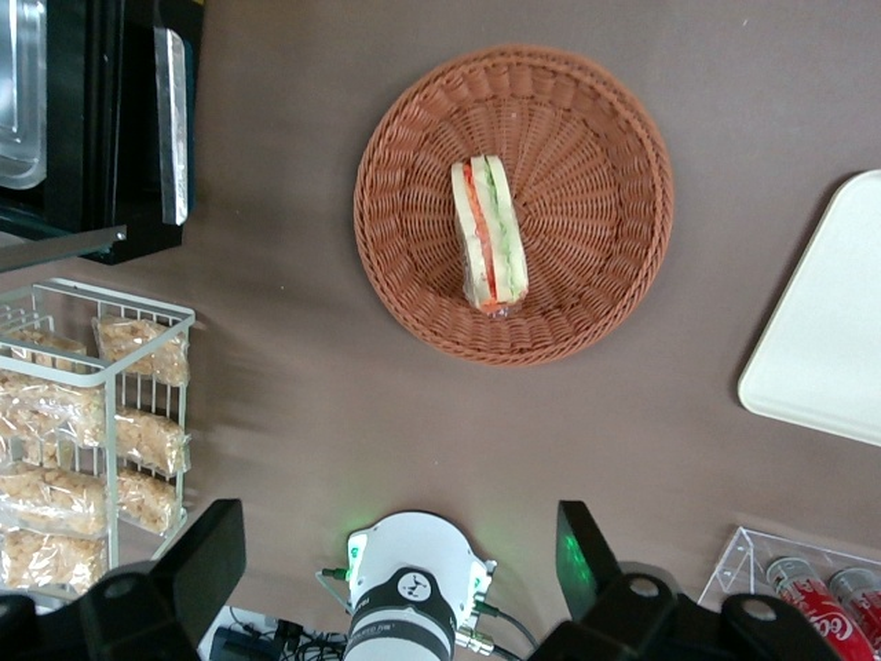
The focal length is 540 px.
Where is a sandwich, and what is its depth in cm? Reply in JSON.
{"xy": [497, 281], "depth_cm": 45.5}
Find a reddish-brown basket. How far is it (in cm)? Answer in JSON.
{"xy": [580, 145], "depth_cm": 50.2}
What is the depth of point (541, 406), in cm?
62.1
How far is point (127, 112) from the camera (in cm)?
42.4
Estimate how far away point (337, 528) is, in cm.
71.5
